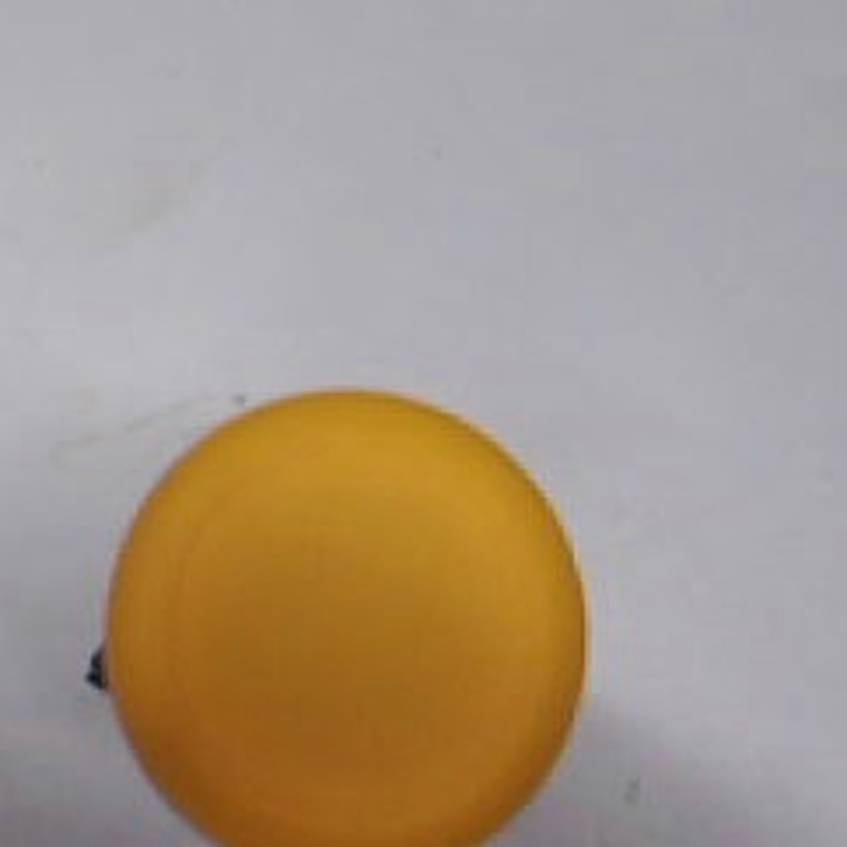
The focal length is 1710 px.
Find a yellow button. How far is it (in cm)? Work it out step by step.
Position in the image: (348, 635)
Edges: (106, 638), (586, 638)
Size in pixels = 586 - 106 = 480 px
Physical size: about 3.8 cm
Distance from the camera = focal length * physical size / size in pixels = 1710 * 3.8 / 480 = 13.5 cm
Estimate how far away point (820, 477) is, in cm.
22.2
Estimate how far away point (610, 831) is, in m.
0.211
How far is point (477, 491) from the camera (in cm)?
13.9
